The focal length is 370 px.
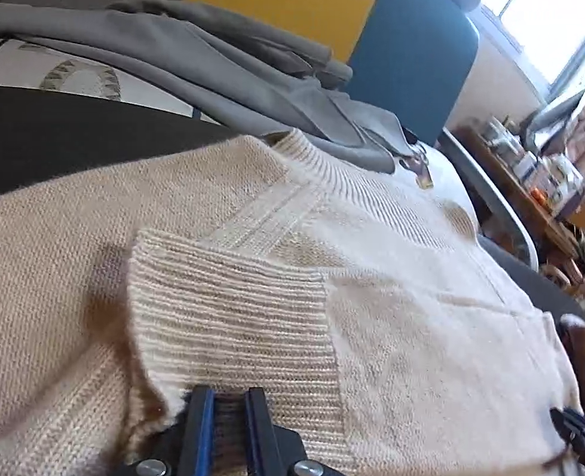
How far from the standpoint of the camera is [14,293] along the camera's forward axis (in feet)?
0.34

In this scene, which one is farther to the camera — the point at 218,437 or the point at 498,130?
the point at 498,130

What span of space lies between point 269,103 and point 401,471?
54.6cm

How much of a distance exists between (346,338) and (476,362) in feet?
0.37

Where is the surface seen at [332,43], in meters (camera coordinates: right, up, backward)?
(0.108, 0.446, -0.767)

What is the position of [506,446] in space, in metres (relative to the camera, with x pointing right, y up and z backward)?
(0.136, -0.114, -0.170)

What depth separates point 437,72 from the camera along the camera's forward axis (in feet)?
2.99

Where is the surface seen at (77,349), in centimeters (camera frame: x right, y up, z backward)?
(-7.2, -3.6, -10.6)

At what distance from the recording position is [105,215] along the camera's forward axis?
0.15 metres

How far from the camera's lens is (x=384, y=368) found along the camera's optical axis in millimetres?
161

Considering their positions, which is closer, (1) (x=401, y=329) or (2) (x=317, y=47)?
(1) (x=401, y=329)

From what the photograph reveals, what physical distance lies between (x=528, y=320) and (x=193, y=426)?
1.146ft

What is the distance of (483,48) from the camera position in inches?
47.07

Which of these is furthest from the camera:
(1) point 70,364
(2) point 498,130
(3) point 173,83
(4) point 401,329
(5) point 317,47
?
(2) point 498,130

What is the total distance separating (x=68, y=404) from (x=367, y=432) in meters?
0.11

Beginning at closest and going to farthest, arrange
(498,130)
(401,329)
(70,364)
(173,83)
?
(70,364) < (401,329) < (173,83) < (498,130)

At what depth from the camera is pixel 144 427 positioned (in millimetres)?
91

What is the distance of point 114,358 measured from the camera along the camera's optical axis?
10.2cm

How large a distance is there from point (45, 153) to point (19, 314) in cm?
9.3

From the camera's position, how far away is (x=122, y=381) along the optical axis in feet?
0.32

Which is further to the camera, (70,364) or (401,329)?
(401,329)

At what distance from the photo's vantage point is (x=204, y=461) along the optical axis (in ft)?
0.24

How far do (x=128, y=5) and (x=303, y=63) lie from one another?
352 mm
